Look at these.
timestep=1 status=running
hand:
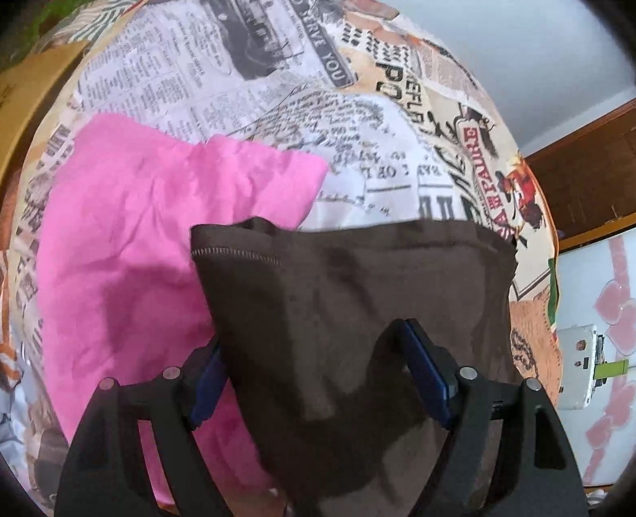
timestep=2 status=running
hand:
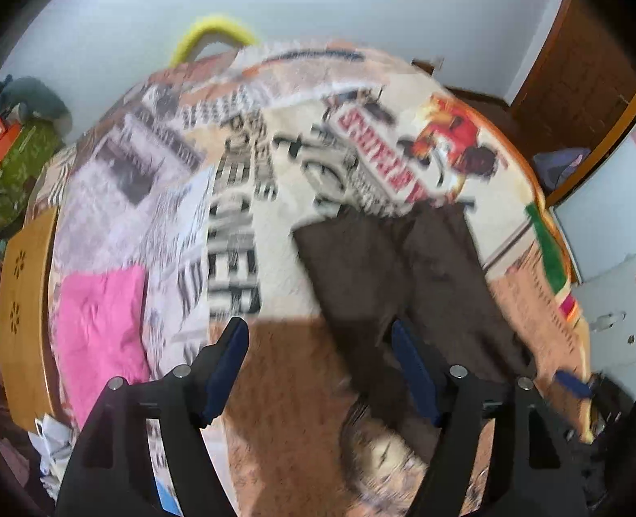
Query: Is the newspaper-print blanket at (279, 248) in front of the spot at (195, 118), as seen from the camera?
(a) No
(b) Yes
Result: (b)
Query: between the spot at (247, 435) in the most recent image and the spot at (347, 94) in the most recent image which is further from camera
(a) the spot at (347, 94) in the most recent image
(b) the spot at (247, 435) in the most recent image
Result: (a)
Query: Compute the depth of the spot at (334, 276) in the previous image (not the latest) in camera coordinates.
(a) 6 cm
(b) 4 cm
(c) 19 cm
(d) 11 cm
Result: (d)
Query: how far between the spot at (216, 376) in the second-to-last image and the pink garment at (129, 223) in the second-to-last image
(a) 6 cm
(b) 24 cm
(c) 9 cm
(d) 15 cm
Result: (c)
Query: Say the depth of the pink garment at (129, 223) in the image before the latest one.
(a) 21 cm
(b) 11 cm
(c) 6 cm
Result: (b)
